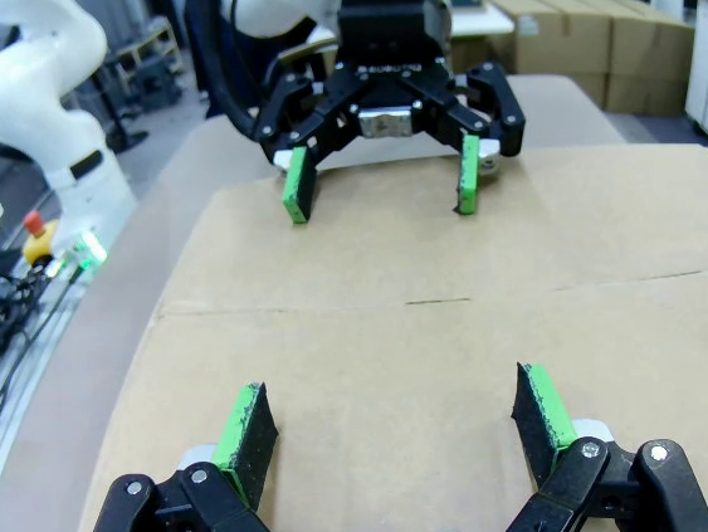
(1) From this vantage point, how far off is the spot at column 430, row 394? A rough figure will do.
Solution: approximately 15 cm
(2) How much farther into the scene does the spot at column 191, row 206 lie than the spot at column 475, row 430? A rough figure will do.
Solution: approximately 36 cm
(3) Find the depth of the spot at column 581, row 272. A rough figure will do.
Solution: approximately 18 cm
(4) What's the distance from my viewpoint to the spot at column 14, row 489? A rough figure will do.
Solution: approximately 26 cm
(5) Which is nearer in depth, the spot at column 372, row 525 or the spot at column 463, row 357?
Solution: the spot at column 372, row 525
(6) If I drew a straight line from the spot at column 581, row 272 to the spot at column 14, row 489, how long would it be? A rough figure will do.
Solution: approximately 41 cm
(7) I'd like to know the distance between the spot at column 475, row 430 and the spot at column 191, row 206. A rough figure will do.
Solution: approximately 44 cm
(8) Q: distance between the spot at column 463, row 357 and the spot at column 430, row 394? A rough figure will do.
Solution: approximately 2 cm
